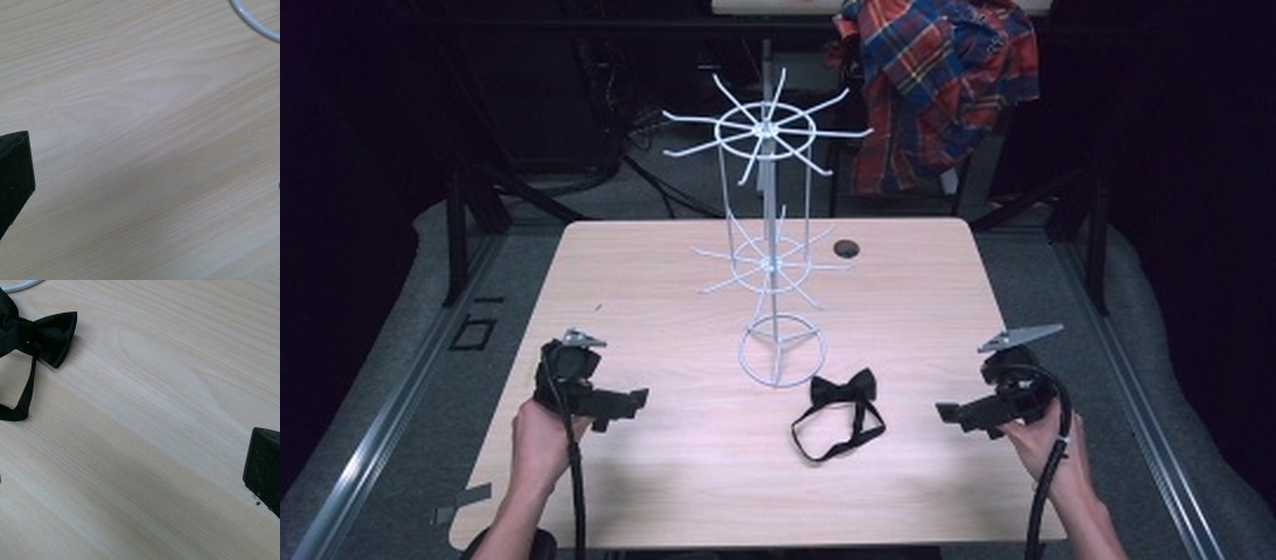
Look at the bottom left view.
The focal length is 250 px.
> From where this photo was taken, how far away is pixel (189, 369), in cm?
21.0
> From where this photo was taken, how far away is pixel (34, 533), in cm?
16.7
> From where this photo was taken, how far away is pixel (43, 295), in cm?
22.9
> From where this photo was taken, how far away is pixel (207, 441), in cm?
19.3
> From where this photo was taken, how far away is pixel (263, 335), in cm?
22.2
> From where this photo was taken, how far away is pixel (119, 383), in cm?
20.4
